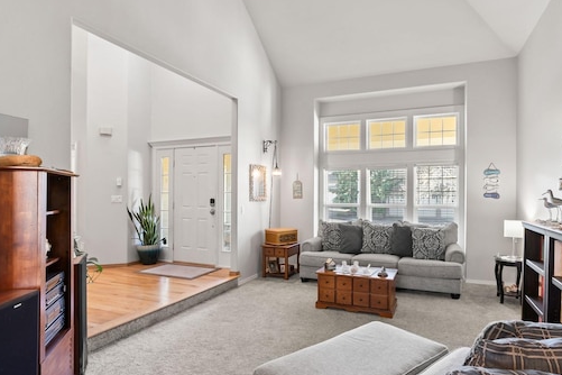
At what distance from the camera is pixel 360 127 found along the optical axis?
6017 millimetres

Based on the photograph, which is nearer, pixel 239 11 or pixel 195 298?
pixel 195 298

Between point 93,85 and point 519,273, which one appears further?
point 93,85

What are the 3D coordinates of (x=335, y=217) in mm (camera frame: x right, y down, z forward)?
(1034, 557, 6179)

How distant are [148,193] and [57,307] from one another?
4314mm

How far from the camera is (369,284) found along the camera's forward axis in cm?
373

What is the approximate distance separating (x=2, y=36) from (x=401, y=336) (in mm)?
3276

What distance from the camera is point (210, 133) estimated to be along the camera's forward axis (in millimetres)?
5947

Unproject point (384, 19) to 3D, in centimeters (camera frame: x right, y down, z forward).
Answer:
(151, -242, 488)

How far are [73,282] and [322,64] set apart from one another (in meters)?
4.79

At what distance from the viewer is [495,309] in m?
3.76

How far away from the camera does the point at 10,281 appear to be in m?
1.82

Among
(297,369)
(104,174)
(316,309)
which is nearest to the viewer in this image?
(297,369)

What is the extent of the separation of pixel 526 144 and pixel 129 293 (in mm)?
5340

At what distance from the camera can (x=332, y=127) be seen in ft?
20.7

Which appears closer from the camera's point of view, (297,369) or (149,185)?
(297,369)

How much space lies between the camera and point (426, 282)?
433 cm

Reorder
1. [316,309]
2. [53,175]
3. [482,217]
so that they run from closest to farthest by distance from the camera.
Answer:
[53,175]
[316,309]
[482,217]

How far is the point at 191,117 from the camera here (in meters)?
6.11

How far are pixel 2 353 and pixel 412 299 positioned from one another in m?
4.00

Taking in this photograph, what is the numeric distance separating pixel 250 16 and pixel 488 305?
17.6 feet

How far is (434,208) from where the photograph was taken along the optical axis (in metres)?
5.39

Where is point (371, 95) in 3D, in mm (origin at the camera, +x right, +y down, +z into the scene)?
(1601, -1588, 5847)
